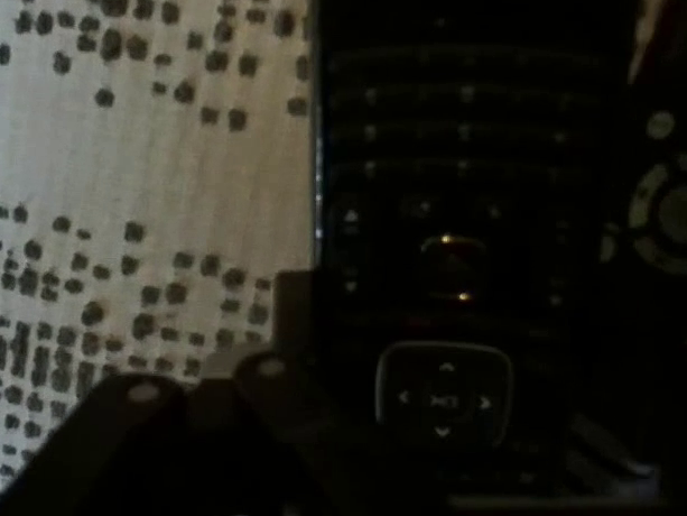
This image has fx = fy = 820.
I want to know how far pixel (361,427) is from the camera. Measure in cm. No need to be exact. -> 10 cm
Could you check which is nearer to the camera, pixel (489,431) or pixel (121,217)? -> pixel (489,431)
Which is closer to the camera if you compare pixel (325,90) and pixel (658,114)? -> pixel (325,90)
